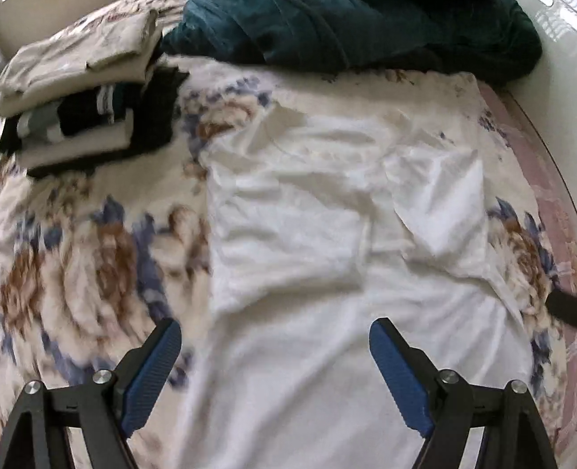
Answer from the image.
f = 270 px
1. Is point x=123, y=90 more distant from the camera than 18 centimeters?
Yes
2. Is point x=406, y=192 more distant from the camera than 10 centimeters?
Yes
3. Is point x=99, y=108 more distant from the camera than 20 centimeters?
Yes
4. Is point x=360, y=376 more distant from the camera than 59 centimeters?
No
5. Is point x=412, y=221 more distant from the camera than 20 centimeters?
Yes
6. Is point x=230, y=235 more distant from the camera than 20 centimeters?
Yes
